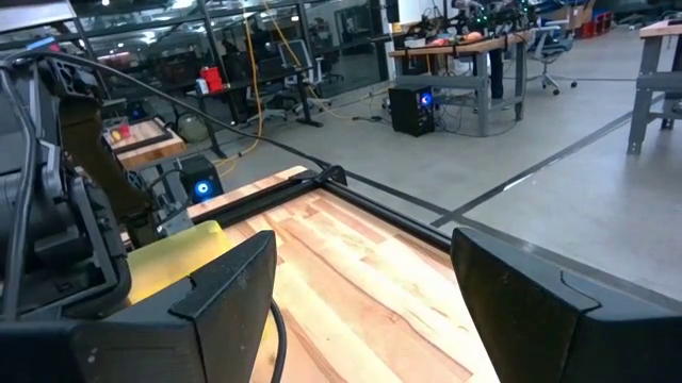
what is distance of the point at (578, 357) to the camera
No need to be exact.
Roughly 6 centimetres.
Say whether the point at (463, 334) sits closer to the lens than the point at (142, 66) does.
Yep.
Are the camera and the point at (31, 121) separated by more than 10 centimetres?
Yep.
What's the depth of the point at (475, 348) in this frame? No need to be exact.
Roughly 37 centimetres.
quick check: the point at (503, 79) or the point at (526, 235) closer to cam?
The point at (526, 235).
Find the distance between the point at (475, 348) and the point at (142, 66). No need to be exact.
Roughly 460 centimetres.
